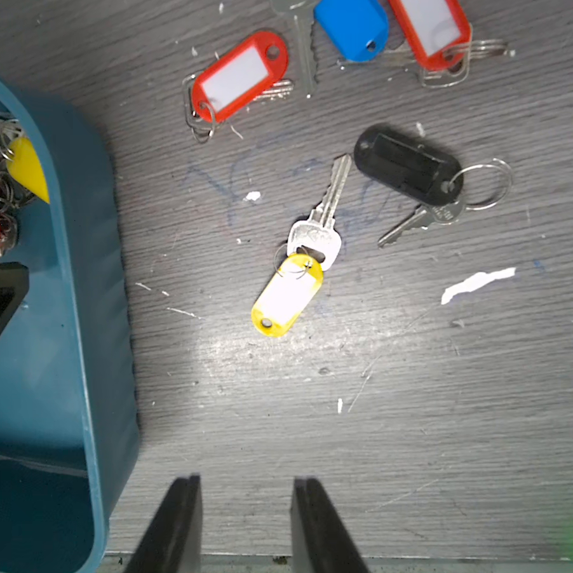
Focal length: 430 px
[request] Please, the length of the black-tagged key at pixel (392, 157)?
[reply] The longest side of the black-tagged key at pixel (392, 157) is approximately 4.9 cm.
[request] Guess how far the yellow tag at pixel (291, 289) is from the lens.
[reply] The photo places the yellow tag at pixel (291, 289) at a depth of 21.6 cm.
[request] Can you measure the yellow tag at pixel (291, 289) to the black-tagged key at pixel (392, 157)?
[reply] The yellow tag at pixel (291, 289) and the black-tagged key at pixel (392, 157) sit about 7.6 cm from each other.
